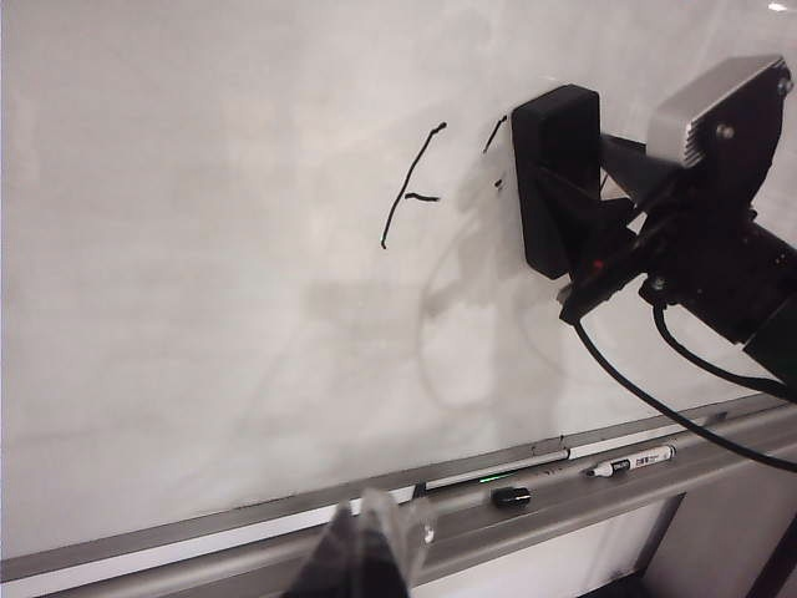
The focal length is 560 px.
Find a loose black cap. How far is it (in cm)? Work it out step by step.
Location: (512, 496)
Edges: (492, 497), (529, 497)
Size in the image = 529 - 492 = 37 px
Physical size ≈ 3.6 cm
Depth = focal length × physical size / size in the image = 560 × 3.6 / 37 = 54.5 cm
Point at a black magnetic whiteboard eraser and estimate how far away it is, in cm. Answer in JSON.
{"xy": [564, 135], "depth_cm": 34.6}
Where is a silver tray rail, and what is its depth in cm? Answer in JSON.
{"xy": [585, 498], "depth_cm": 55.8}
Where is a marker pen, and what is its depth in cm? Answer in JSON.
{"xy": [628, 461], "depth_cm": 61.0}
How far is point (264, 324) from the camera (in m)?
0.35
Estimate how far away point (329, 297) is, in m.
0.36
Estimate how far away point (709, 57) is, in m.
0.41
